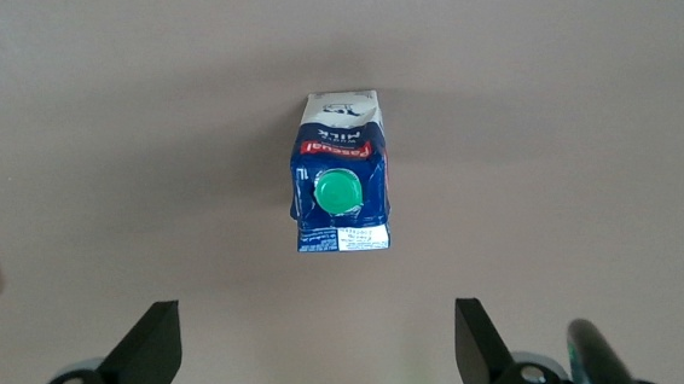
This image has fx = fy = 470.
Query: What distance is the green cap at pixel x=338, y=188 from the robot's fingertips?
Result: approx. 6.6 in
